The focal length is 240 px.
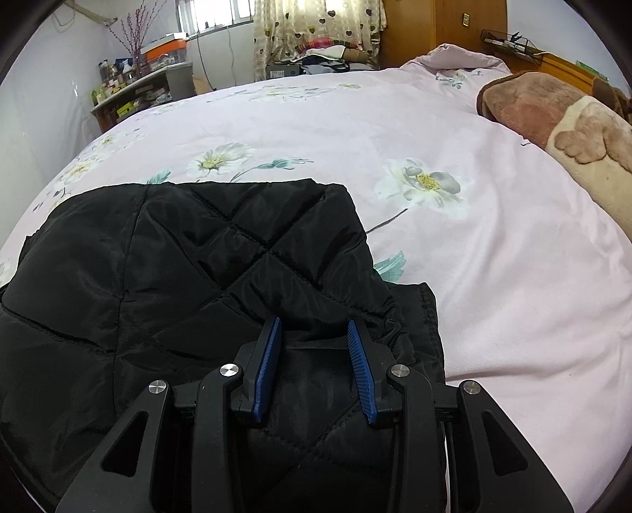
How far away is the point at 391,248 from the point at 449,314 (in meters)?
0.067

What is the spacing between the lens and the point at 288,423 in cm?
8.4

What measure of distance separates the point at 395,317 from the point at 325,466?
0.080 m

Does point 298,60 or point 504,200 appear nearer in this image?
point 504,200

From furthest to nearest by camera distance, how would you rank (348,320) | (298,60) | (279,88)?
(298,60), (279,88), (348,320)

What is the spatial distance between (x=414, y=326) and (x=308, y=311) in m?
0.057

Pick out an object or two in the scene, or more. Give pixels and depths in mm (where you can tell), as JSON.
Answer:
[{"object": "heart-patterned curtain", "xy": [316, 23]}, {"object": "pink floral-sheeted bed", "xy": [474, 257], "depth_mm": 156}, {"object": "black quilted padded jacket", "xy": [177, 276], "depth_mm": 129}]

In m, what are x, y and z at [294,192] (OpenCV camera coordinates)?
(-0.012, -0.046, 0.149)

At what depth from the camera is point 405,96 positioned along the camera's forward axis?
1.559 ft

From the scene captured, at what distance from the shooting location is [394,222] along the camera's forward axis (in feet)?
0.631

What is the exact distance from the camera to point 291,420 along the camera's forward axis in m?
0.085

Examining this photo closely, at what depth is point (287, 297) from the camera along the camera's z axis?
0.124 meters

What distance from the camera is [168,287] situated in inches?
4.95

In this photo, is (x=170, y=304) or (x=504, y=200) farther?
(x=504, y=200)

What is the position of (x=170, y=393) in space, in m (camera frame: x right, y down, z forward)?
(-0.048, 0.043, 0.062)

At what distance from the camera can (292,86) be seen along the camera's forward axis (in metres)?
0.627

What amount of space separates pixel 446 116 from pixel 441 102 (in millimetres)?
159

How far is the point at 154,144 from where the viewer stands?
0.399 metres
